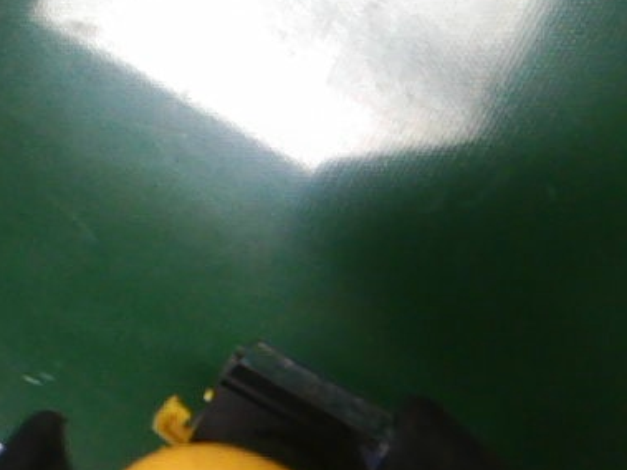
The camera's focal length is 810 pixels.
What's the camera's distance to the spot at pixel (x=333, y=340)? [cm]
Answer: 17.0 cm
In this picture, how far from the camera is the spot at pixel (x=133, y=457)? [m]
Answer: 0.176 m
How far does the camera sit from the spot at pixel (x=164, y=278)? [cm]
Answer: 17.3 cm
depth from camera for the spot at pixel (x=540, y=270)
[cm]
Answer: 16.4 cm
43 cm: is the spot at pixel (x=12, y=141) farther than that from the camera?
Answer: no
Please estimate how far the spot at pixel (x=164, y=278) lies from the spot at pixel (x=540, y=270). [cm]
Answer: 7.6 cm
